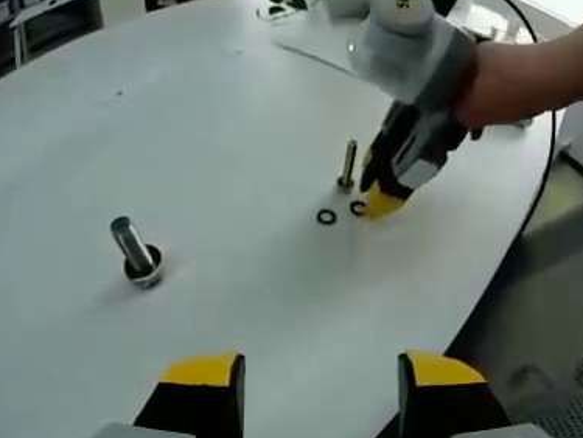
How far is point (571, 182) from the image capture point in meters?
1.505

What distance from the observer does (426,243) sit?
29.8cm

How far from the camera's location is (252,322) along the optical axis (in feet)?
0.808

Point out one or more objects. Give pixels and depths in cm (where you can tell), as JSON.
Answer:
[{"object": "small stud", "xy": [347, 166], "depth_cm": 31.7}, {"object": "round white table", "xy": [33, 162]}]

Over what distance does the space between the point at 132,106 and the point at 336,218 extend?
37.1 cm

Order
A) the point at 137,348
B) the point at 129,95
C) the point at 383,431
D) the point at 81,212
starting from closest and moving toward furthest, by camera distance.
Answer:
the point at 383,431, the point at 137,348, the point at 81,212, the point at 129,95

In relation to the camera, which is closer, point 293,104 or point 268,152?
point 268,152

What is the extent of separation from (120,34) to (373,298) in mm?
937

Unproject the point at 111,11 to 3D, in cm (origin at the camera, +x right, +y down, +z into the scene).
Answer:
(-160.7, -176.5, 211.5)

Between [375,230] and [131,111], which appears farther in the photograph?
[131,111]

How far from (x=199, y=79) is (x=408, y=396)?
0.546 m

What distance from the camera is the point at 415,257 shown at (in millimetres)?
287

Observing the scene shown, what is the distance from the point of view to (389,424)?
0.196 m

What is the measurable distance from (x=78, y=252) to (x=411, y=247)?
1.075ft

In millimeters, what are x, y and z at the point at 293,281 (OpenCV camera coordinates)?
(1, 52, 271)

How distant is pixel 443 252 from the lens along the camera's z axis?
0.954 ft

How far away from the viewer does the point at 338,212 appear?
32.1 centimetres

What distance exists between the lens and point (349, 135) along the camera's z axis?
40.5cm
